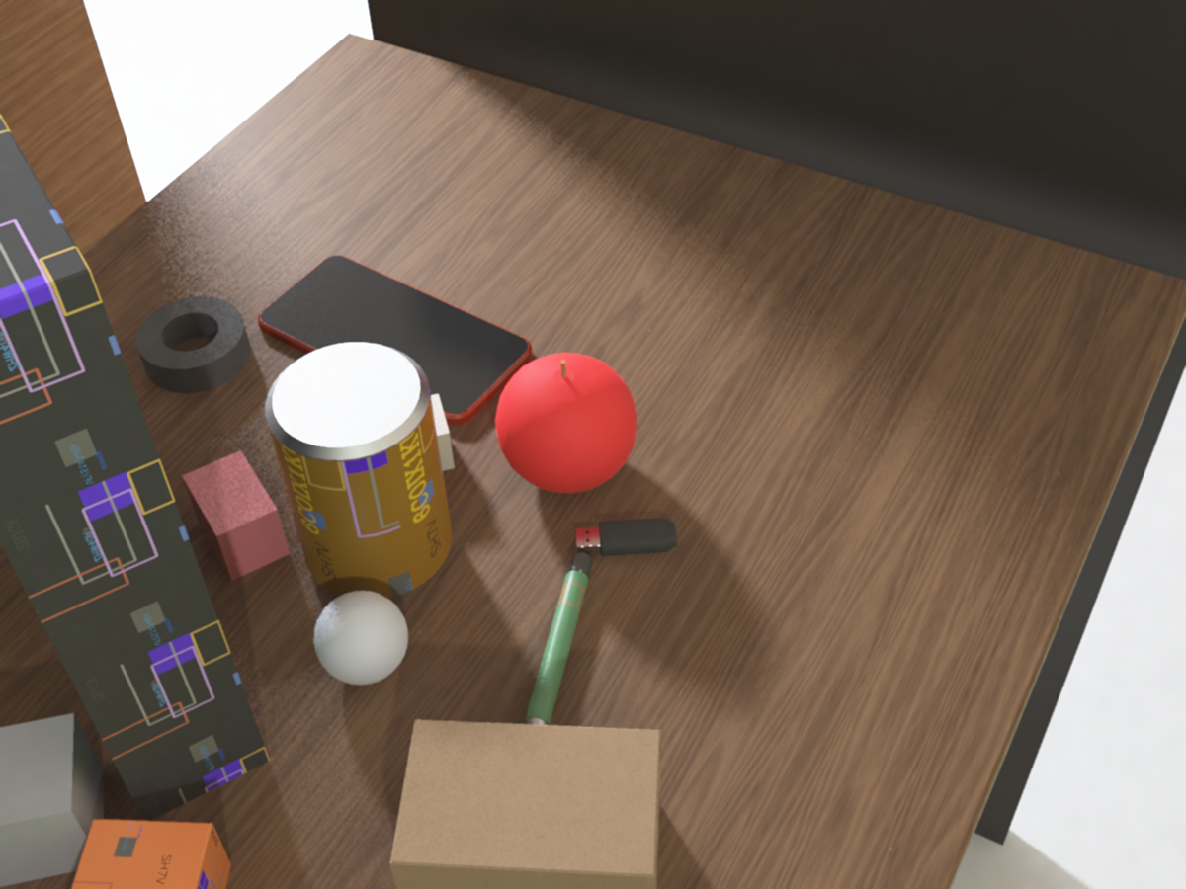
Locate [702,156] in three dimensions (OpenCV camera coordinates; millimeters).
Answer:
(71, -188, 948)

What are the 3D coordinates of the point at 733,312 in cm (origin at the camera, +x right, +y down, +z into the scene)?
(8.2, -7.7, 84.5)

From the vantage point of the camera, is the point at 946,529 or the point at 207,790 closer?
the point at 207,790

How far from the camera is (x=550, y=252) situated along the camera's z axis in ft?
2.907

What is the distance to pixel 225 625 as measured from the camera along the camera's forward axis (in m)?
0.702

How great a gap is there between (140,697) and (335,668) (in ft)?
0.328

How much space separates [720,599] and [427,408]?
173mm

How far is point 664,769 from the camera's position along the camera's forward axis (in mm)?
643

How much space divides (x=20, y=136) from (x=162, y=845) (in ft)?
2.619

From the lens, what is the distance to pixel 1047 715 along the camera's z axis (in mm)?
1254

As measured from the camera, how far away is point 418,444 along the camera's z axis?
2.133 ft

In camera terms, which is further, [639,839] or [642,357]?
[642,357]

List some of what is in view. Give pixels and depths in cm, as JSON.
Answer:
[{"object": "plug", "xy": [628, 536], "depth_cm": 72.0}]

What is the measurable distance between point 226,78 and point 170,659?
1.974 meters

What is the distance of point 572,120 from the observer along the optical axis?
0.979m

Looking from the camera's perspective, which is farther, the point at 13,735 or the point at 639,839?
the point at 13,735

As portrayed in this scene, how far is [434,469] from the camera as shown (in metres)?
0.676

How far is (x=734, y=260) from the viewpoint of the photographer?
34.51 inches
